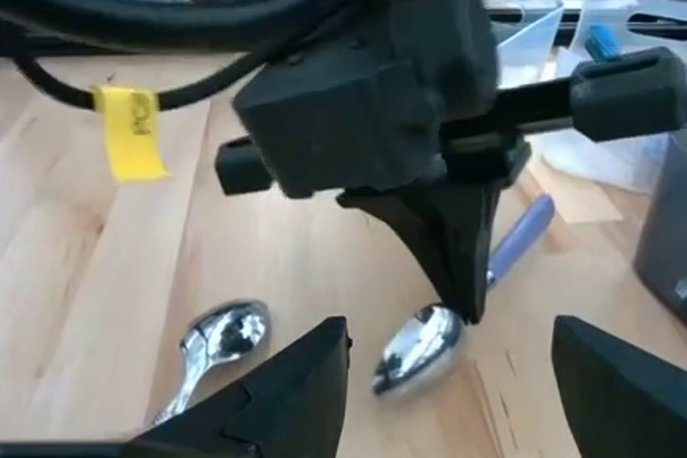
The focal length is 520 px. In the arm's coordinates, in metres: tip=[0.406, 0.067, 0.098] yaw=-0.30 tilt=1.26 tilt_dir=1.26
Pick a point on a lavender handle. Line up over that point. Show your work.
Lavender handle: at (519, 234)
Going straight down, the gripper lands: below the image
Error right in the image ≈ 0.054 m
Error up in the image ≈ 0.155 m
Image right, in the arm's axes = (cos(yaw), sin(yaw)) = (cos(-0.30), sin(-0.30)) = (0.955, -0.296)
Image up, in the arm's axes = (-sin(yaw), cos(yaw)) = (0.296, 0.955)
Move = error right × image right + error up × image up = 0.054 × (0.955, -0.296) + 0.155 × (0.296, 0.955) = (0.097, 0.132) m
New position = tip + move = (0.406, 0.067) + (0.097, 0.132) = (0.503, 0.199) m
Distance to move = √(0.097² + 0.132²) = 0.164 m
Lined up before the move (within 0.02 m)? 0.164 ≥ 0.02, so no
